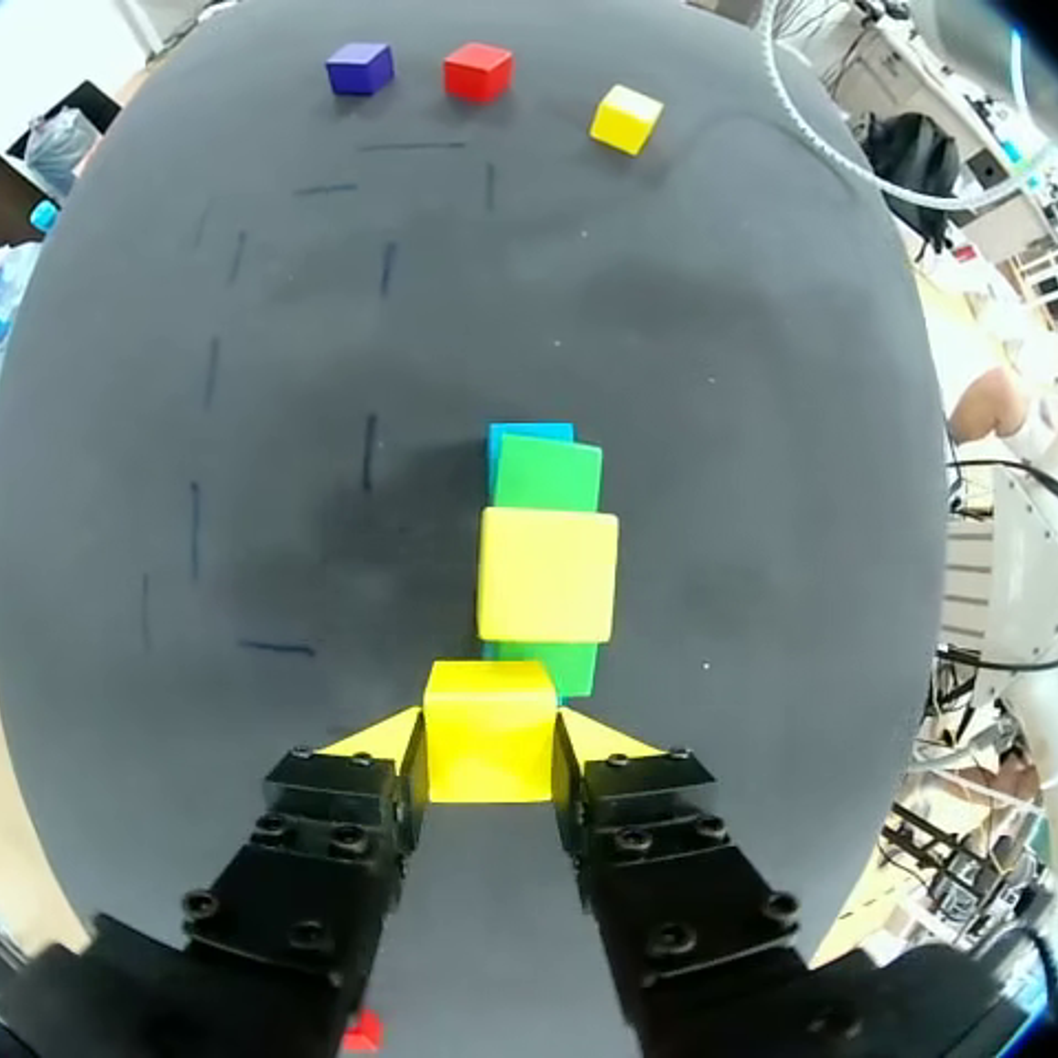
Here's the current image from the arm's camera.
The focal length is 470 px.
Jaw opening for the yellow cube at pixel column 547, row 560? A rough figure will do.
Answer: 0.03 m
